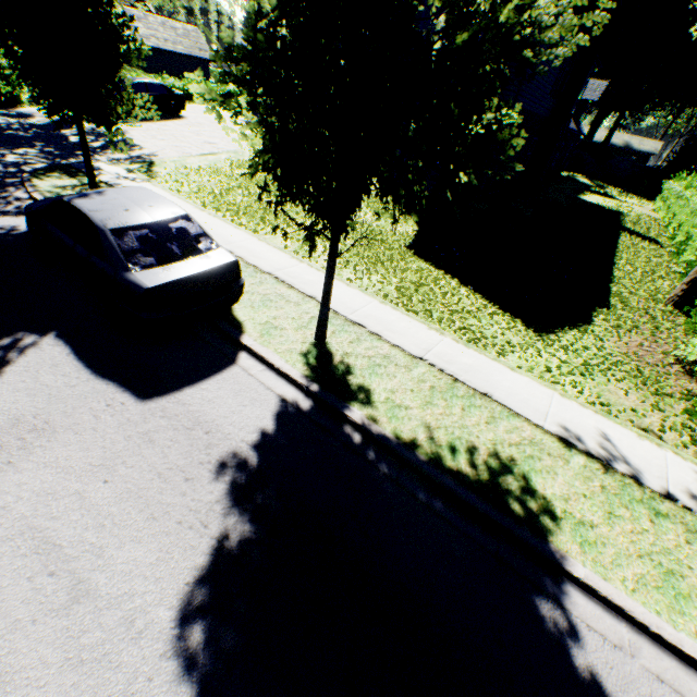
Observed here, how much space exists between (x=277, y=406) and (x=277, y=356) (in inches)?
39.7

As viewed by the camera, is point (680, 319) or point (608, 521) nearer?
point (608, 521)

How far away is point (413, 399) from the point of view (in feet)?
18.1

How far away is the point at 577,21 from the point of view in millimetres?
3525

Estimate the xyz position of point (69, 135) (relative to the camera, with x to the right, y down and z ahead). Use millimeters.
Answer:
(-11798, -8992, 14719)

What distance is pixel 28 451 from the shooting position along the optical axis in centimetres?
383

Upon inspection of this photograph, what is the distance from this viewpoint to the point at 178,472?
397 centimetres

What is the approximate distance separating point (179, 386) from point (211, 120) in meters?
21.5

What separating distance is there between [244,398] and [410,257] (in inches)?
286

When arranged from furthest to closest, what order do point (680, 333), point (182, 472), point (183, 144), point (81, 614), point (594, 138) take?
point (594, 138), point (183, 144), point (680, 333), point (182, 472), point (81, 614)

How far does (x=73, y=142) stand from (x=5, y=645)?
17.8 metres

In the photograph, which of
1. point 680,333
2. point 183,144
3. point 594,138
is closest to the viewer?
point 680,333

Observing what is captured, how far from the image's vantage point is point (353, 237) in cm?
1096

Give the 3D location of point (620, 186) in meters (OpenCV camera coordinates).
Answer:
(28.85, -17.17, 37.00)

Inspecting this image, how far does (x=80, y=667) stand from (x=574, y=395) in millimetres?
7608

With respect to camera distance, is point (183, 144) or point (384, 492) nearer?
point (384, 492)

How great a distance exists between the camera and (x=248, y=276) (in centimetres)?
774

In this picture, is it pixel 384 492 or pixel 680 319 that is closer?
pixel 384 492

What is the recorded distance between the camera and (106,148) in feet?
46.1

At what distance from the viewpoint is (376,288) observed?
8.69m

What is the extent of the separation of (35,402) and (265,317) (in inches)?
136

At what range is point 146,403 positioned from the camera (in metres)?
4.64

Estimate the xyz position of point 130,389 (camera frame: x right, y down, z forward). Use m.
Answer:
(-2.99, 0.56, 4.77)
